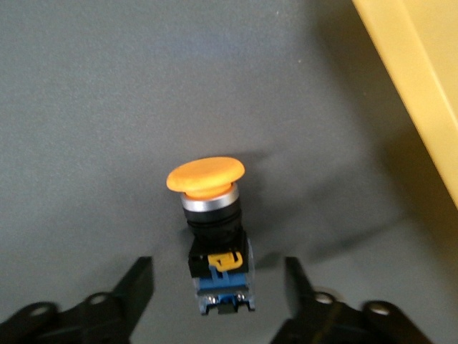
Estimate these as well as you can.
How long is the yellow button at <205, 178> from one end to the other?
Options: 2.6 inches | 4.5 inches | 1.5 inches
1.5 inches
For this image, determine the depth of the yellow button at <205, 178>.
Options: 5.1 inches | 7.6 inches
5.1 inches
